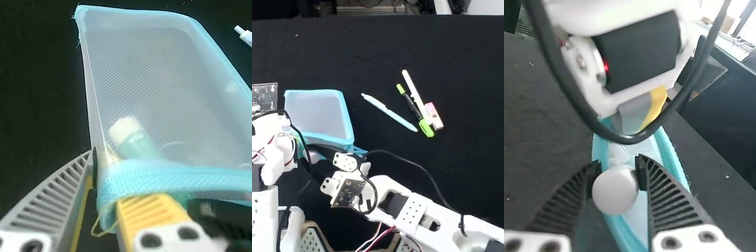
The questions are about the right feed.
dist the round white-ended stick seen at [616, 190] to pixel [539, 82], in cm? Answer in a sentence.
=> The segment joining the round white-ended stick seen at [616, 190] and pixel [539, 82] has a length of 30.5 cm.
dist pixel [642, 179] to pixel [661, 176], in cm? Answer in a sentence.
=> The segment joining pixel [642, 179] and pixel [661, 176] has a length of 1.2 cm.
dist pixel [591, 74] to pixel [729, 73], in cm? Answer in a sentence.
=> The segment joining pixel [591, 74] and pixel [729, 73] has a length of 71.2 cm.
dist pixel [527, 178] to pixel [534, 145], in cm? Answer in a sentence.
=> The segment joining pixel [527, 178] and pixel [534, 145] has a length of 4.6 cm.
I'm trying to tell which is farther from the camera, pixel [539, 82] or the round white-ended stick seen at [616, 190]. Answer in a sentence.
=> Looking at pixel [539, 82] and the round white-ended stick seen at [616, 190], the one further back is pixel [539, 82].
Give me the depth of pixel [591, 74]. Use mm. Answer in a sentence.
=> The z-distance from the camera to pixel [591, 74] is 95 mm.
